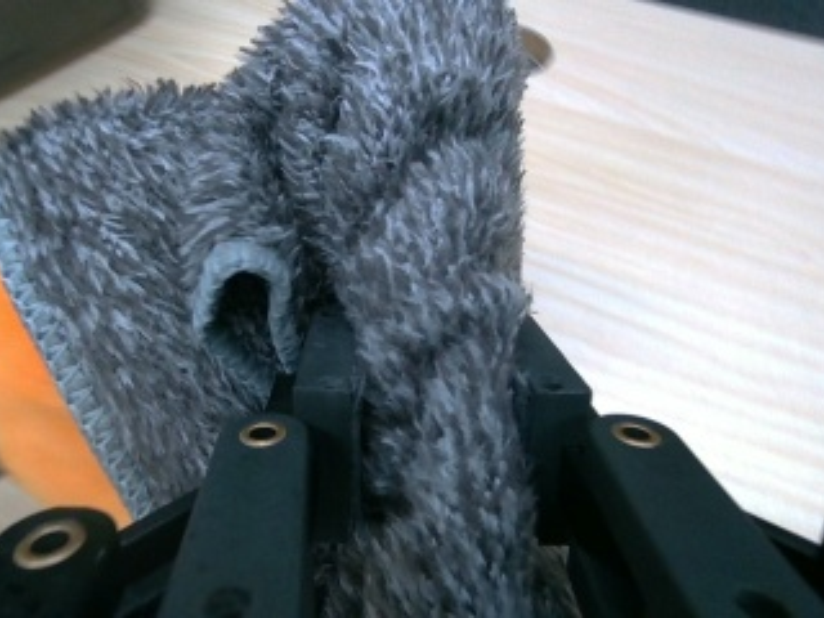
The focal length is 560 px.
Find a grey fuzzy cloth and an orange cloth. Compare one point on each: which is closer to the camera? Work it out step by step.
Grey fuzzy cloth: pixel (202, 207), depth ≈ 9.0 cm
Orange cloth: pixel (1, 402), depth ≈ 11.4 cm
Comparison: 9.0 < 11.4
Closer: grey fuzzy cloth
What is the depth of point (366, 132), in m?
0.085
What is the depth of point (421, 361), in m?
0.078
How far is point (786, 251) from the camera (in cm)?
24.8
